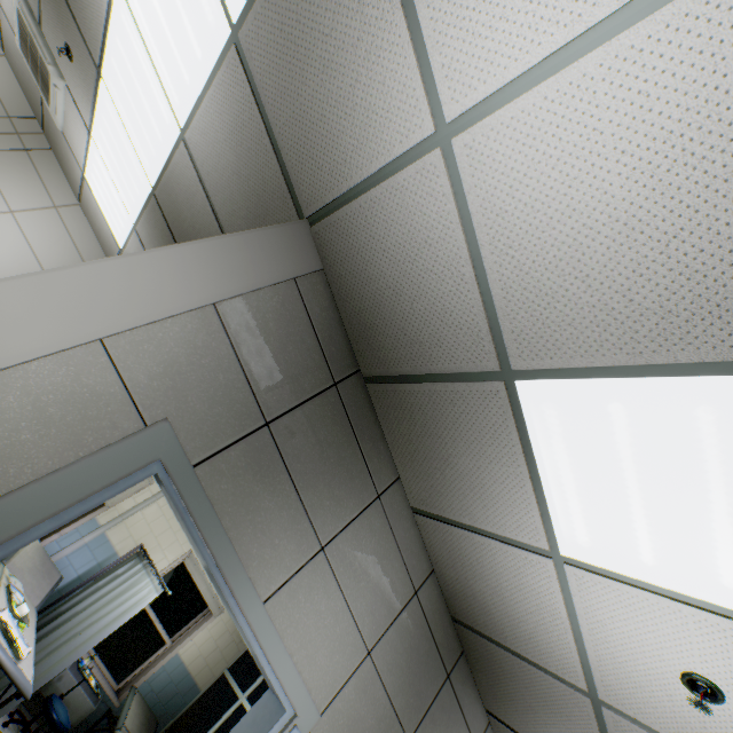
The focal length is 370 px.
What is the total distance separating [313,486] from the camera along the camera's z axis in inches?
82.4

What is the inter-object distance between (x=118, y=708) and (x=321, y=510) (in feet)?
21.2

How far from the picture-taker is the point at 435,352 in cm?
185

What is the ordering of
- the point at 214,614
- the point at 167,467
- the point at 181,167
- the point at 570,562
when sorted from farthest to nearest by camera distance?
the point at 214,614 → the point at 181,167 → the point at 570,562 → the point at 167,467

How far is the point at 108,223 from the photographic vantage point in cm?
489

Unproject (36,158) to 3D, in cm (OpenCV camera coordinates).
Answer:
(-467, -294, 518)

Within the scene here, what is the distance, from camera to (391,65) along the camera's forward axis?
55.8 inches

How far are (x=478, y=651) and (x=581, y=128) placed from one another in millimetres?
3282

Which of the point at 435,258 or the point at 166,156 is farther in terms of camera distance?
the point at 166,156

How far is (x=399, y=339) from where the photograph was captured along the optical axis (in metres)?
1.99

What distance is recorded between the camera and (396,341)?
2.01 meters

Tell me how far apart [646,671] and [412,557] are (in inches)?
52.0

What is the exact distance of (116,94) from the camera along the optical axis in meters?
3.15

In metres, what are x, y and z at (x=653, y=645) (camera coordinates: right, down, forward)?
(1.30, 1.26, 1.66)

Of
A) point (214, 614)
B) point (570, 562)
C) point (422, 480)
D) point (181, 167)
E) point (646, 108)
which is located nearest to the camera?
point (646, 108)

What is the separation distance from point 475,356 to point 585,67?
1.04 m

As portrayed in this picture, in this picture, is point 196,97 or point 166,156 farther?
point 166,156

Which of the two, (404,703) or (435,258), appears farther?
(404,703)

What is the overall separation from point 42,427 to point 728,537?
8.14 ft

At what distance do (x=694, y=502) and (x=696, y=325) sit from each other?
2.16 ft

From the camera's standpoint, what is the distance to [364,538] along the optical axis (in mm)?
2318

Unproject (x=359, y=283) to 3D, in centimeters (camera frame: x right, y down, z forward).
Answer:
(-4, -46, 203)

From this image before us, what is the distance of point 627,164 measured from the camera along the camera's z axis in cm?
106
